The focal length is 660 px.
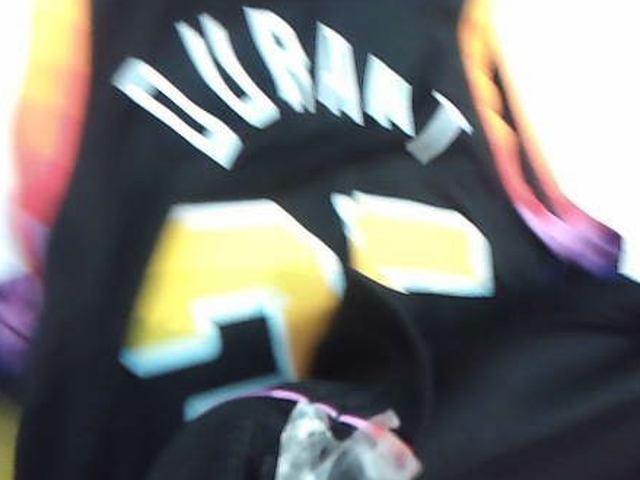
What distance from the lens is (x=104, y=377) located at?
0.21 meters

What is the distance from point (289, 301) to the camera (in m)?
0.26

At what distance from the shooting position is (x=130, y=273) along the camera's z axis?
0.22 meters

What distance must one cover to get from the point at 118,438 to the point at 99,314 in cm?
3.9

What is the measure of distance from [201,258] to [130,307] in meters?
0.03

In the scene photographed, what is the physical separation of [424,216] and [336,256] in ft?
0.25

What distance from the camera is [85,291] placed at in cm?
20.9

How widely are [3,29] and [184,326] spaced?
0.384 feet

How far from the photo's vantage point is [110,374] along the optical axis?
0.21m

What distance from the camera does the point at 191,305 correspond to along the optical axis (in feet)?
0.75

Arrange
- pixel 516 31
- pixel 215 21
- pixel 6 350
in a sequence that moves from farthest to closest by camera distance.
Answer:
pixel 516 31, pixel 215 21, pixel 6 350

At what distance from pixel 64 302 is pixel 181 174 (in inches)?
2.51

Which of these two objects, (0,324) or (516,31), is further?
(516,31)

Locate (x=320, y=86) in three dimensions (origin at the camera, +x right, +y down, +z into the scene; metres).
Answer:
(0.000, -0.073, 0.313)

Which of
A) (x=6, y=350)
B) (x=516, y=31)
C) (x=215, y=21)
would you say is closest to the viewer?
(x=6, y=350)

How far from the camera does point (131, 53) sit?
0.817 feet

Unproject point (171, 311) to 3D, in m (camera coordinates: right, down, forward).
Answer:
(-0.050, 0.024, 0.223)

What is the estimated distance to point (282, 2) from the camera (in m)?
0.31

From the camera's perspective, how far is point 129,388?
0.694 feet

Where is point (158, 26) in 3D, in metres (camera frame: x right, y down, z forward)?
(-0.064, -0.084, 0.259)

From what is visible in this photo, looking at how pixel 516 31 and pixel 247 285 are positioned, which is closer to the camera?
pixel 247 285

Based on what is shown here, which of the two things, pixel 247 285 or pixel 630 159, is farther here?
pixel 630 159
